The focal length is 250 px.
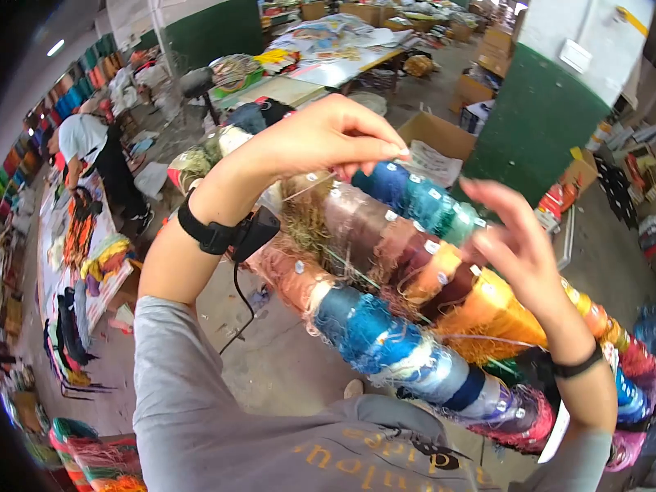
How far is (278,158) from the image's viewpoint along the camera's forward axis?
185 mm

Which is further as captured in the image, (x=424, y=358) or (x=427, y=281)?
(x=427, y=281)

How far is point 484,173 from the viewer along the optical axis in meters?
0.971

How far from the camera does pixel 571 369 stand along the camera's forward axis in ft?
0.511

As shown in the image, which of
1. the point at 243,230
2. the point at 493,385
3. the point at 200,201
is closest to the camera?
the point at 200,201

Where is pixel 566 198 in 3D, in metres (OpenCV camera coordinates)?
(1.467, -0.313, 1.022)

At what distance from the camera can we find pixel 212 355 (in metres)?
0.289

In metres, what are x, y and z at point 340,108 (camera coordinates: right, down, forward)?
(0.007, -0.111, 0.183)

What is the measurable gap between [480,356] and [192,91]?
169.3 centimetres

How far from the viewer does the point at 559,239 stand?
123.0 cm

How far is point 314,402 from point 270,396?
10.10 inches

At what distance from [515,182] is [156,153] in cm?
296.0

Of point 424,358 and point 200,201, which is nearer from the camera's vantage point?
point 200,201

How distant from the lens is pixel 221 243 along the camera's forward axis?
24.2cm

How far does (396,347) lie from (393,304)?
17.4 centimetres

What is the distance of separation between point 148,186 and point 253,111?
51.48 inches

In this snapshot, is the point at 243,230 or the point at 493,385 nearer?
the point at 243,230

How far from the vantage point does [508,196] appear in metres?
0.178

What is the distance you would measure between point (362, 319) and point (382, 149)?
0.349 m

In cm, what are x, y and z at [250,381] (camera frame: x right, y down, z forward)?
(-48.5, 80.7, 131.3)

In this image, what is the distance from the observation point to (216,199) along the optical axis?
0.199 metres

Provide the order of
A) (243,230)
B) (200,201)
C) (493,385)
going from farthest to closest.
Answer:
1. (493,385)
2. (243,230)
3. (200,201)

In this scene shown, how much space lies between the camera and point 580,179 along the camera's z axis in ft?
3.158
